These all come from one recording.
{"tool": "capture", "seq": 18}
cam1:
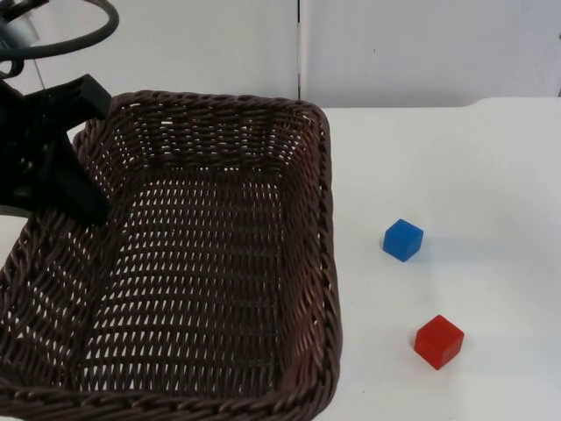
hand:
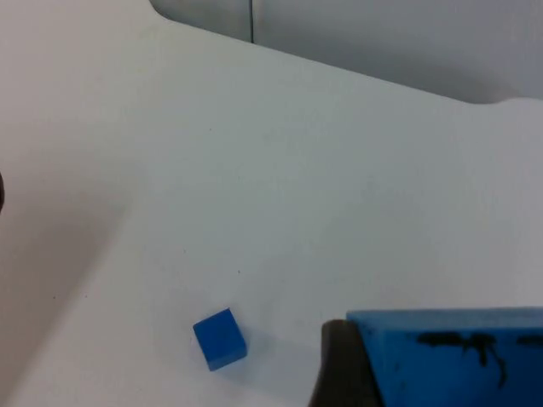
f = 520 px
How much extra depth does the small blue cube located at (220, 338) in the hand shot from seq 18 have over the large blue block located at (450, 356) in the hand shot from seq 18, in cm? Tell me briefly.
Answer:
Around 27.6 cm, I think.
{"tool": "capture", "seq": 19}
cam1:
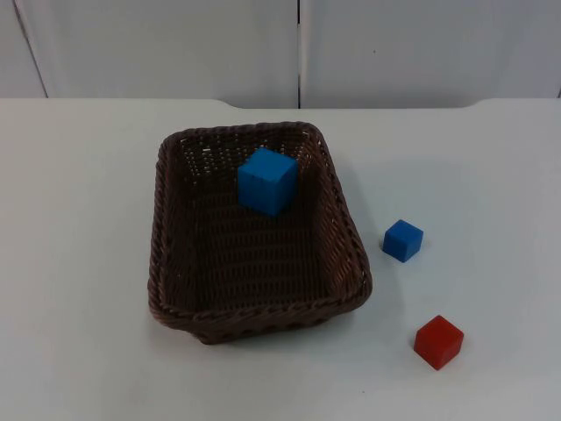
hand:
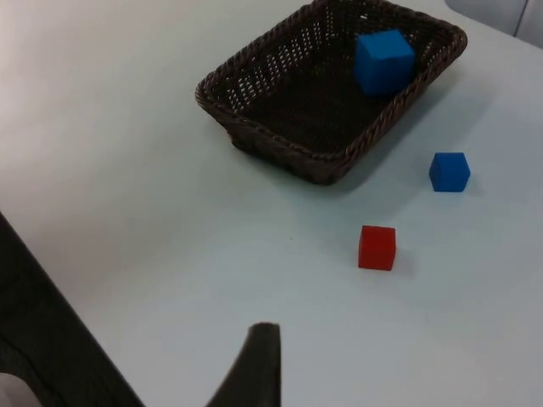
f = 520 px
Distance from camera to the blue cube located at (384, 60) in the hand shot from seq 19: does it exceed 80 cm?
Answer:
Nope
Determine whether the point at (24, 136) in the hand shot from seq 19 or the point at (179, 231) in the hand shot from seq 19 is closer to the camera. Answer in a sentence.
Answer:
The point at (179, 231) in the hand shot from seq 19 sits closer.
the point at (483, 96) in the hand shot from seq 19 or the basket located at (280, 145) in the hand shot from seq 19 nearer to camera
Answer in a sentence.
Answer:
That's the basket located at (280, 145) in the hand shot from seq 19.
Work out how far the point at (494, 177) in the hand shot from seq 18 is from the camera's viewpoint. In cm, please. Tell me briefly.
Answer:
About 46.7 cm from the camera.
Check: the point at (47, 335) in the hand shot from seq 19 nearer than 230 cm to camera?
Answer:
Yep
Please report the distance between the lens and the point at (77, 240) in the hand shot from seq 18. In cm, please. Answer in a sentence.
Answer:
The point at (77, 240) in the hand shot from seq 18 sits about 43.1 cm away.
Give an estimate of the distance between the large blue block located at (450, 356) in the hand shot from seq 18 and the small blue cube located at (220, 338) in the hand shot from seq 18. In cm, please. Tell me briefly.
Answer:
Roughly 29.2 cm.
